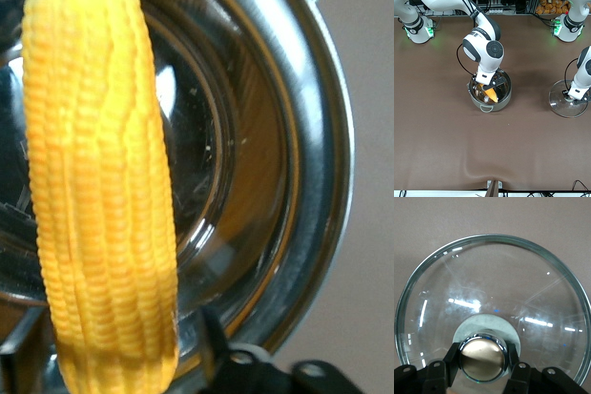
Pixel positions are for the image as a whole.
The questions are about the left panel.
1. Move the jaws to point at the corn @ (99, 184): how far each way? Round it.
Left by 0 cm, then up by 6 cm
